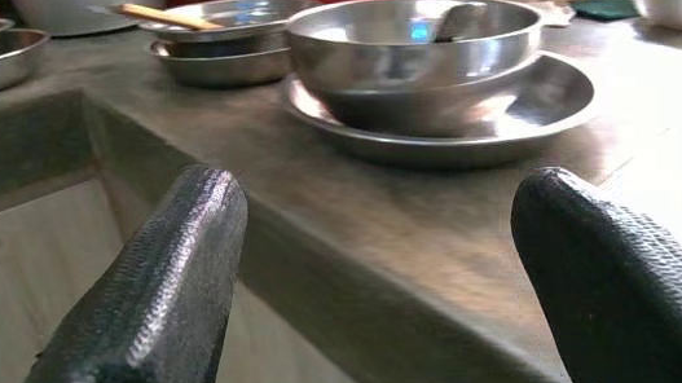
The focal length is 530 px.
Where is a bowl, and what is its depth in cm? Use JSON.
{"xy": [417, 58], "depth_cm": 24.7}
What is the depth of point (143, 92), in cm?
43.3
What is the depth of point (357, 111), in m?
0.28
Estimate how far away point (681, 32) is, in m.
0.50
